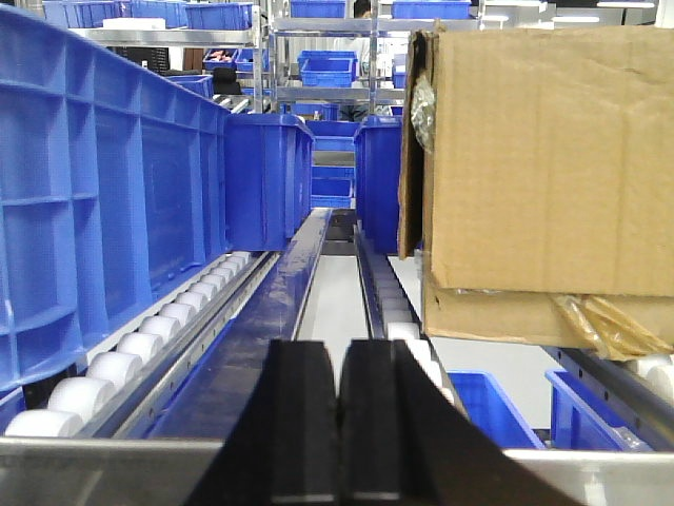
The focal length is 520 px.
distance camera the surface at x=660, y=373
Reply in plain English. Measured from the camera, the surface at x=660, y=373 is 32.6 cm away.
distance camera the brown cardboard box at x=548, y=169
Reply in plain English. Measured from the camera, the brown cardboard box at x=548, y=169 is 33.2 cm away.
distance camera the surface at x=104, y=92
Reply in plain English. Measured from the camera, the surface at x=104, y=92 is 31.5 cm away.
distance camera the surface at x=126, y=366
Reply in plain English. Measured from the camera, the surface at x=126, y=366 is 31.5 cm away.
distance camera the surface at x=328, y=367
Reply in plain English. Measured from the camera, the surface at x=328, y=367 is 9.7 cm away.
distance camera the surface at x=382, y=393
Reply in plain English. Measured from the camera, the surface at x=382, y=393 is 9.0 cm away.
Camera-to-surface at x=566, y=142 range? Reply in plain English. The surface at x=566, y=142 sits 32.9 cm from the camera.
